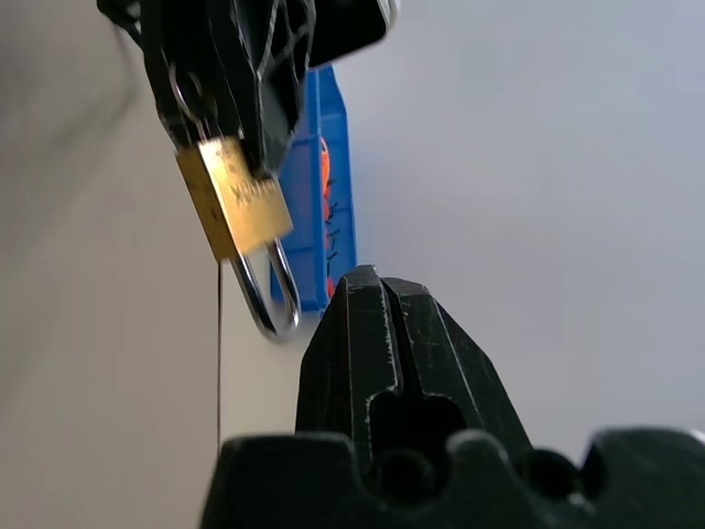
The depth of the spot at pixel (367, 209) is 73 centimeters.
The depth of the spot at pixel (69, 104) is 20 centimeters.
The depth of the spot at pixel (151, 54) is 11 centimeters.
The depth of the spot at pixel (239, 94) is 10 centimeters.
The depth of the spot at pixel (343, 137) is 72 centimeters.
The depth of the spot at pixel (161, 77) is 11 centimeters.
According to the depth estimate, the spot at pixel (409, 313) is 7 centimeters from the camera.
